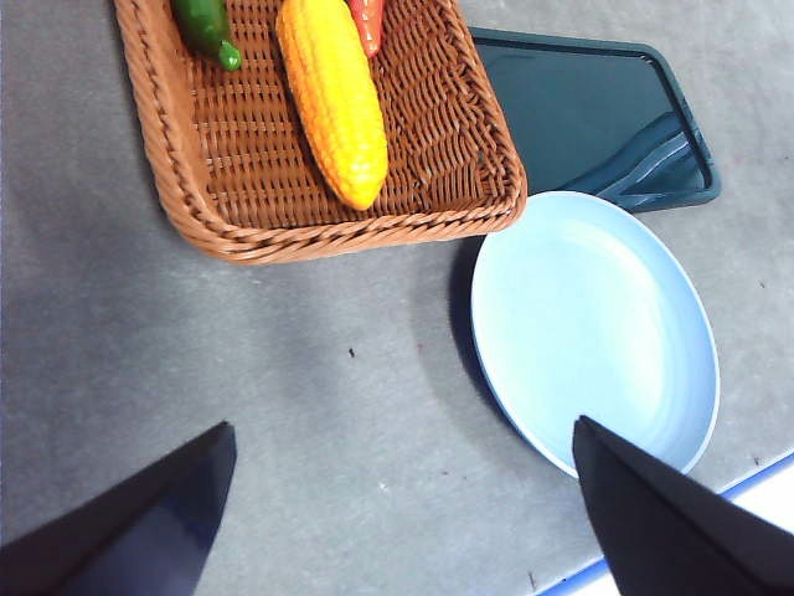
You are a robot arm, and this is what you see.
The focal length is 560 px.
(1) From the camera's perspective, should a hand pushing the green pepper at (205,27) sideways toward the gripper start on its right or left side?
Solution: left
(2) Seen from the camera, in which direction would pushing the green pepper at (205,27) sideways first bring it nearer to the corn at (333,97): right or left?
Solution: right
